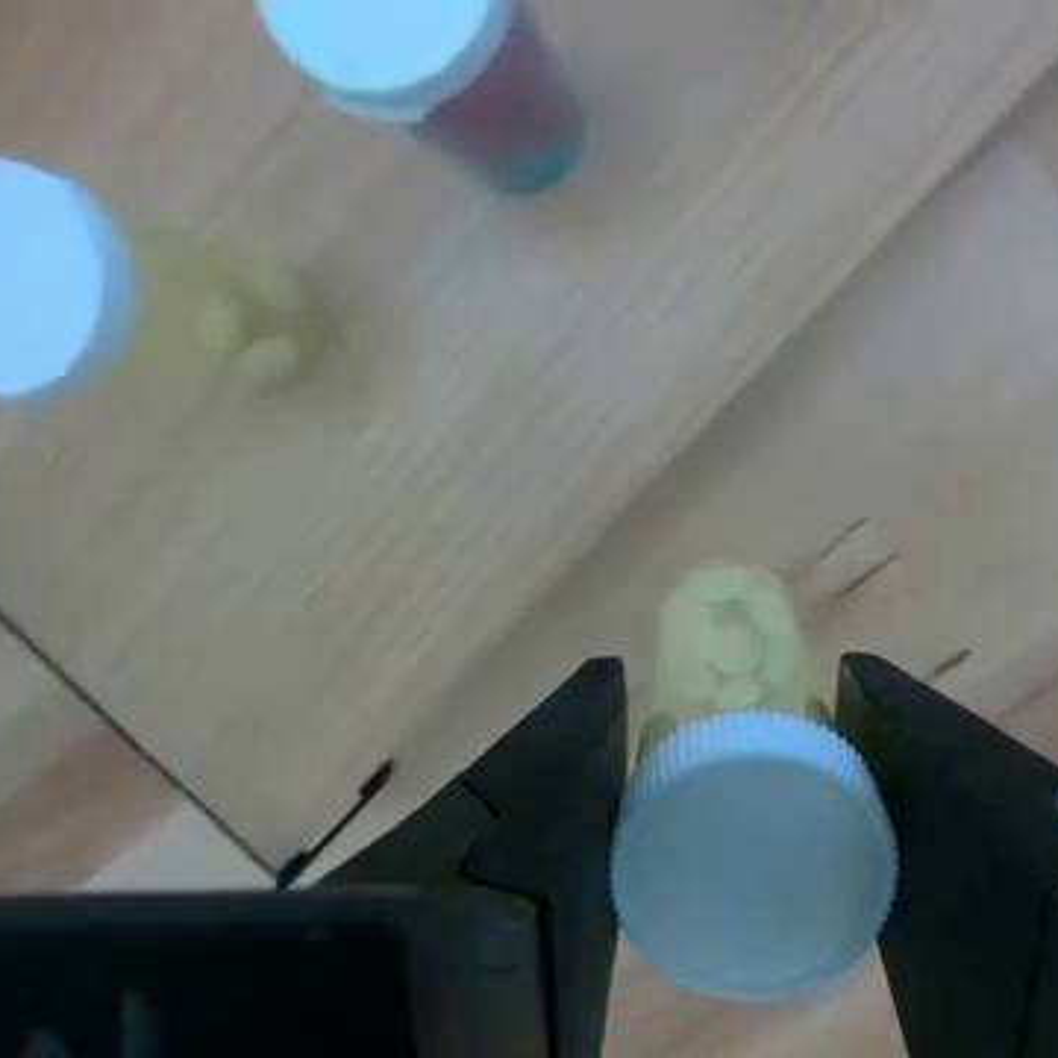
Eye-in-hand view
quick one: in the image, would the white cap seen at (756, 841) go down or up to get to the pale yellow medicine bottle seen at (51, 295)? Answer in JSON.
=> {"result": "up"}
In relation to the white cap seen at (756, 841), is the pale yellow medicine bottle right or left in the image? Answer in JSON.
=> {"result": "left"}
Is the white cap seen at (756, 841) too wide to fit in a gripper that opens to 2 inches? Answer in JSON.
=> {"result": false}
